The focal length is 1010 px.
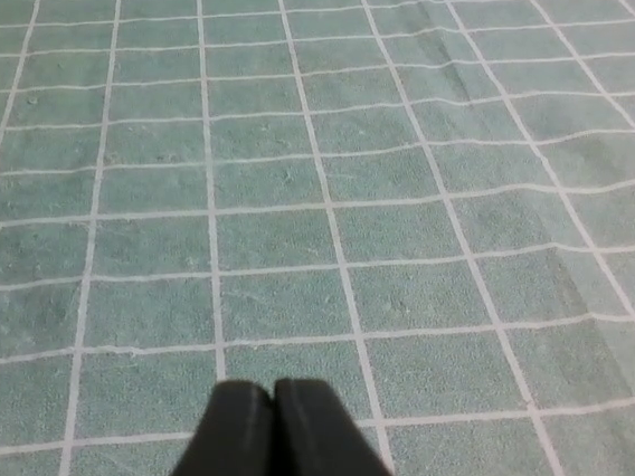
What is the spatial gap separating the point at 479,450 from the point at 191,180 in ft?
0.589

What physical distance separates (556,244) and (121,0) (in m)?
0.315

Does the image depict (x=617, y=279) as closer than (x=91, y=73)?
Yes

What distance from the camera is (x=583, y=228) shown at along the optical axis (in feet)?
1.326

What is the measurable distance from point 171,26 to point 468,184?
218 millimetres

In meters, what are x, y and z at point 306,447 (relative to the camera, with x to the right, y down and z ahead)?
(-0.001, 0.020, 0.098)

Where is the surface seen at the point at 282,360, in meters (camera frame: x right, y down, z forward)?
(-0.012, 0.041, 0.343)

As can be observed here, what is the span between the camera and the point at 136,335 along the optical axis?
0.353 m

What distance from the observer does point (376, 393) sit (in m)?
0.331

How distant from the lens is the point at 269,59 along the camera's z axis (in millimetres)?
524

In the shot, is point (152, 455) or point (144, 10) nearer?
point (152, 455)

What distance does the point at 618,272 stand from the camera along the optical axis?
38.2 cm

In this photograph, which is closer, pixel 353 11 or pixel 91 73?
pixel 91 73

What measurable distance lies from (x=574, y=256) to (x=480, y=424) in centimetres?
9.6

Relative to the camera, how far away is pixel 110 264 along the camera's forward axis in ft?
1.262

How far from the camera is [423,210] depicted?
0.413 meters

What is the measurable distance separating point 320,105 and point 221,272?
0.132 meters

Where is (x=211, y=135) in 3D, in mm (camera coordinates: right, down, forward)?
(-48, -47, 461)

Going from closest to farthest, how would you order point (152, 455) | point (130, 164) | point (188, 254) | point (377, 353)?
point (152, 455), point (377, 353), point (188, 254), point (130, 164)

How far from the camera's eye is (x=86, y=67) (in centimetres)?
51.7

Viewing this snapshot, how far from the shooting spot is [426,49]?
531mm

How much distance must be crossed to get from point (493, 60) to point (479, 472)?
10.54 inches

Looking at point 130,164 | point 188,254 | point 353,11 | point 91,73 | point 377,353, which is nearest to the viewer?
point 377,353
